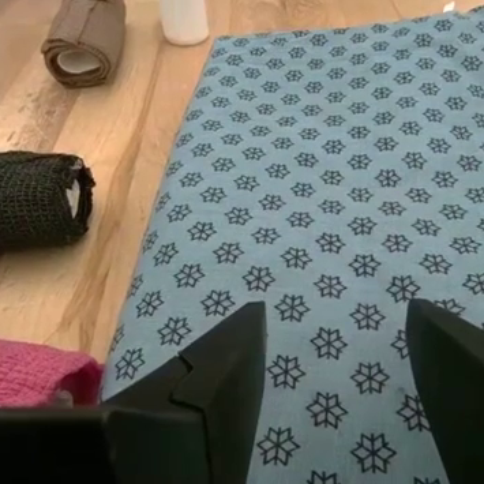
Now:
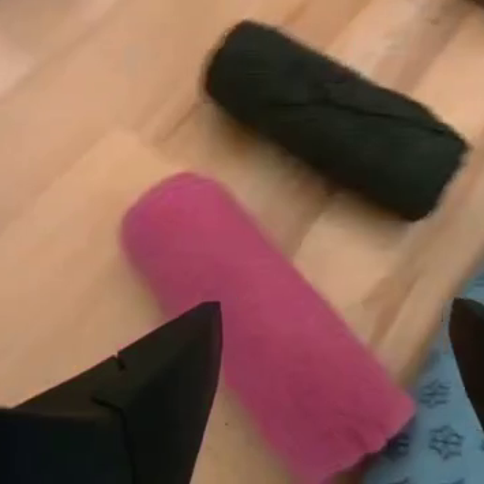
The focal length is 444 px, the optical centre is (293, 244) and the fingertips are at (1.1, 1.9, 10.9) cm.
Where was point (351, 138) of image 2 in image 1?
out of view
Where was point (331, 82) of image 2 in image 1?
out of view
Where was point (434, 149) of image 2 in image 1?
[31, 168]
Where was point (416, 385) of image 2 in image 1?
[111, 363]
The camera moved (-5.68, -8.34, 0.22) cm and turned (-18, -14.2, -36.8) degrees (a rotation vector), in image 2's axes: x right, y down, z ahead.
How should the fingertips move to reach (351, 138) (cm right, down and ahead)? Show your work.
In image 1: out of view, so can't triangulate
Depth by eye ≈ 15.2 cm
Right of the camera = (x − centre x) × depth ÷ focal length = (351 − 293) × 15.2 ÷ 444 = 2.0 cm
Down from the camera = (y − centre y) × depth ÷ focal length = (138 − 244) × 15.2 ÷ 444 = -3.6 cm
From the fingertips = (right, down, depth) − fingertips = (2.0, -3.6, 15.2) − (1.1, 1.9, 10.9) = (0.9, -5.5, 4.3) cm
Between the fingers? no
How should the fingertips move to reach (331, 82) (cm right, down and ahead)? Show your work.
In image 1: out of view, so can't triangulate
Depth by eye ≈ 15.2 cm
Right of the camera = (x − centre x) × depth ÷ focal length = (331 − 293) × 15.2 ÷ 444 = 1.3 cm
Down from the camera = (y − centre y) × depth ÷ focal length = (82 − 244) × 15.2 ÷ 444 = -5.5 cm
From the fingertips = (right, down, depth) − fingertips = (1.3, -5.5, 15.2) − (1.1, 1.9, 10.9) = (0.2, -7.4, 4.3) cm
Between the fingers? no
